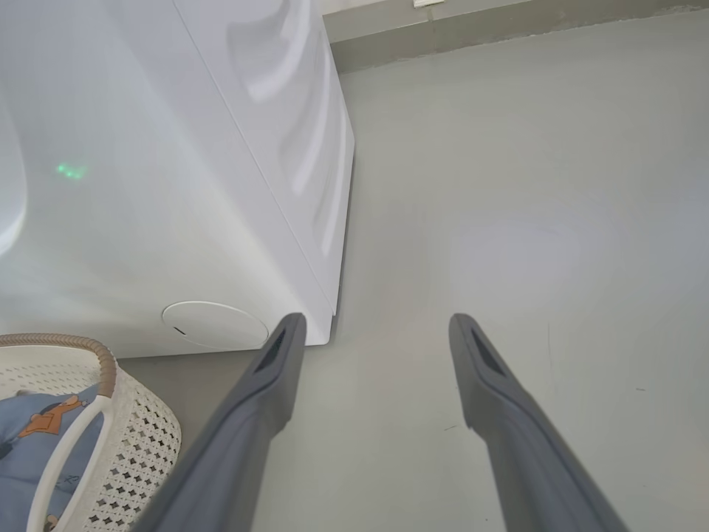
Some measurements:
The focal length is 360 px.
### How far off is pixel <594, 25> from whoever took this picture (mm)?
Depth: 701 mm.

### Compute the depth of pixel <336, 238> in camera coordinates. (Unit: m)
Approximately 0.464 m.

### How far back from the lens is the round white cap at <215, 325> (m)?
I'd estimate 0.370 m.

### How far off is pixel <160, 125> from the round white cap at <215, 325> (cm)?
~22.7 cm

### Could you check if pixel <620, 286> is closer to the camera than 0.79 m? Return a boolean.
true

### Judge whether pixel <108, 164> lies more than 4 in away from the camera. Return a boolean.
true

